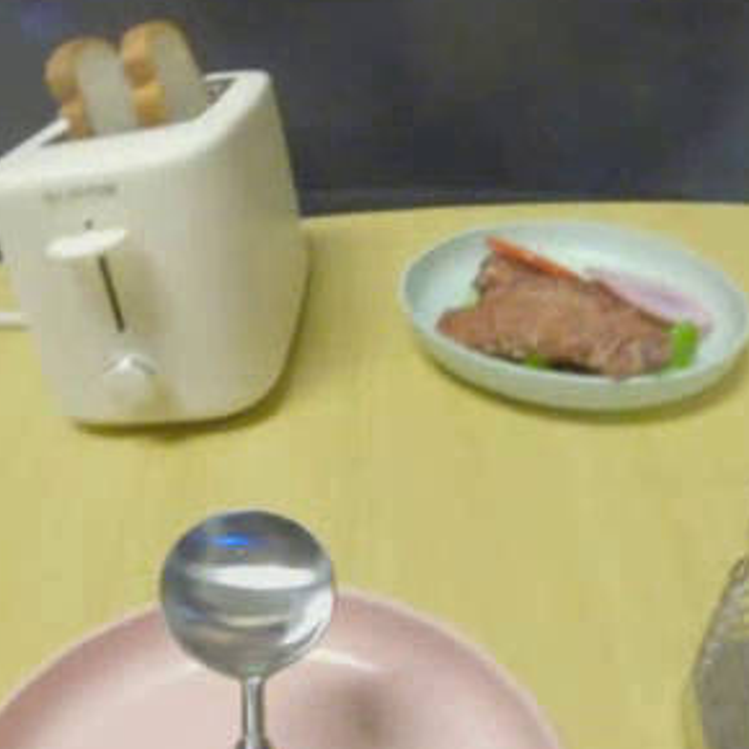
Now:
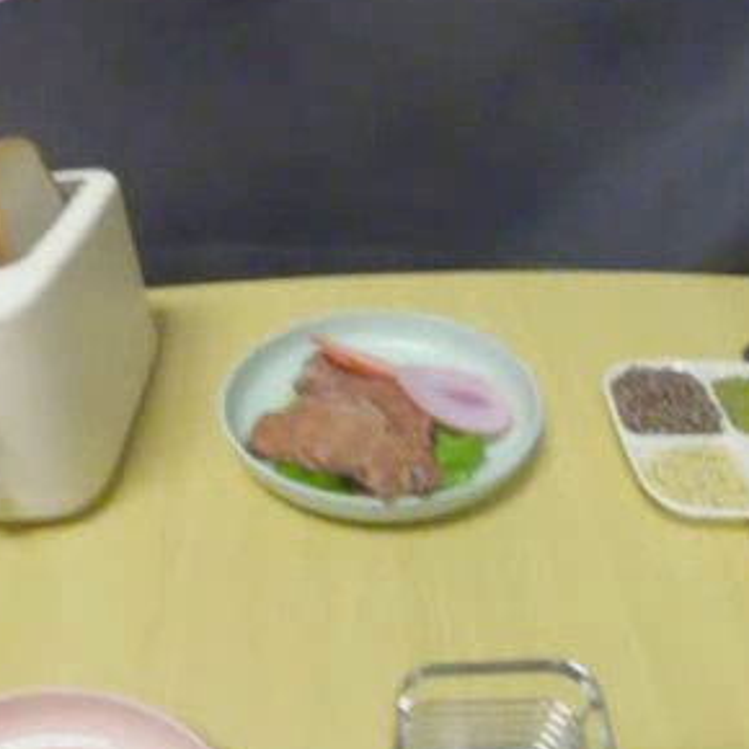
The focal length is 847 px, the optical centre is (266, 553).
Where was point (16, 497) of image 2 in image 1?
[177, 388]
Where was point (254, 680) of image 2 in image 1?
[490, 578]
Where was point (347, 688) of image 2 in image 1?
[599, 584]
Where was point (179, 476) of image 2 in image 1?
[356, 379]
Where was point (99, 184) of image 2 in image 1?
[250, 80]
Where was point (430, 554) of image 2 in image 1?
[661, 443]
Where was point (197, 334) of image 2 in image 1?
[351, 252]
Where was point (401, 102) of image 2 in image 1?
[535, 34]
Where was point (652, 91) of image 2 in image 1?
out of view
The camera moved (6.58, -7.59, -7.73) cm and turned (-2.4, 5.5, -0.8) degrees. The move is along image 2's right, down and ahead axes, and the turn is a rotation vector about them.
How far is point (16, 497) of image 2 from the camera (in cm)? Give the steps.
In image 1: (177, 388)
Lens distortion: too large to triangulate
Depth by eye ≈ 49.4 cm
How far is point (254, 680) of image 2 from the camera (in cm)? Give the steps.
In image 1: (490, 578)
Lens distortion: too large to triangulate
Depth by eye ≈ 42.6 cm
